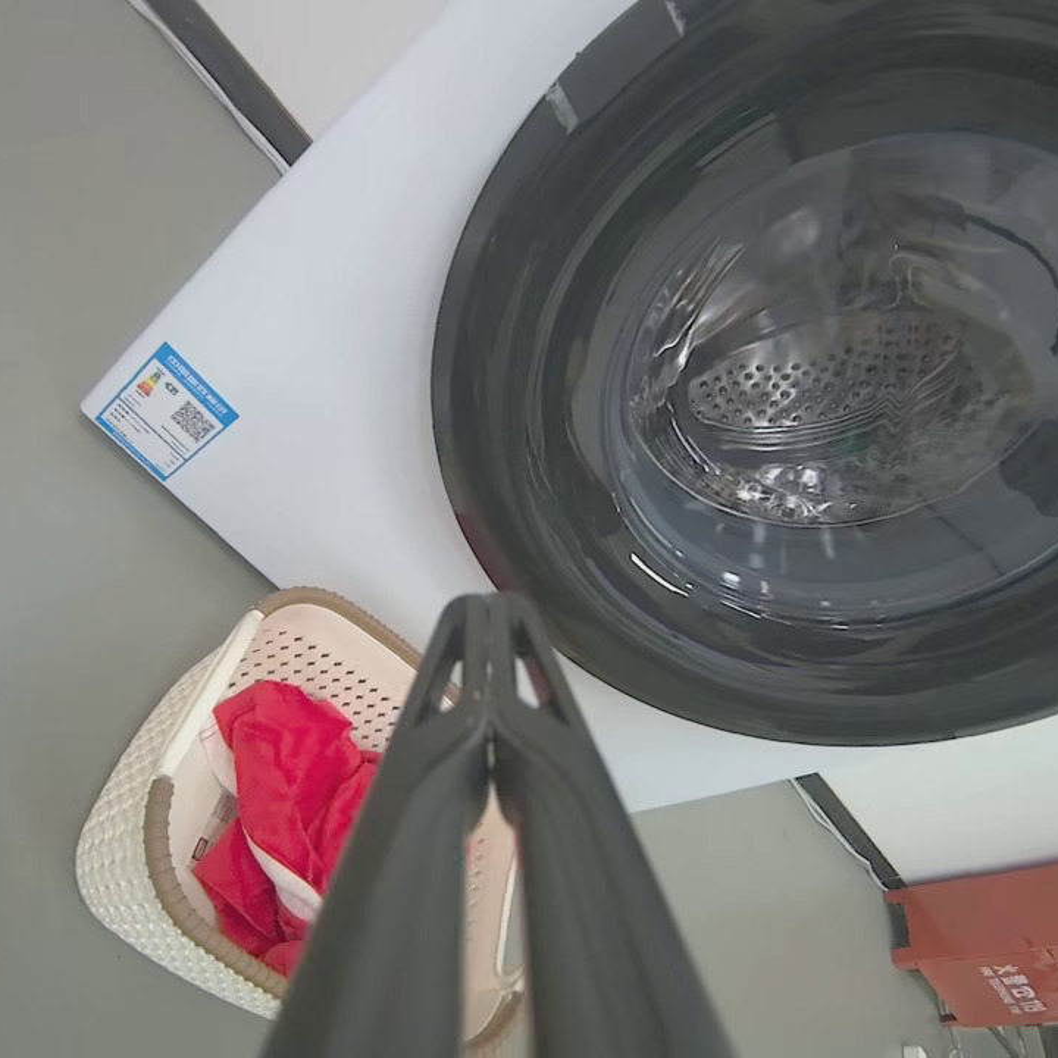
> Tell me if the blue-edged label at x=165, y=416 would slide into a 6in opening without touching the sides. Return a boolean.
true
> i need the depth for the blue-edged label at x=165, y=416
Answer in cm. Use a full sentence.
The distance between the lens and the blue-edged label at x=165, y=416 is 52.9cm.
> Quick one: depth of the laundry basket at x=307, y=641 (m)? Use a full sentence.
From the lens, the laundry basket at x=307, y=641 is about 0.519m away.
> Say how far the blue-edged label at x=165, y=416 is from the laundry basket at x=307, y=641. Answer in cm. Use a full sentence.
The distance of the blue-edged label at x=165, y=416 from the laundry basket at x=307, y=641 is about 19.6cm.
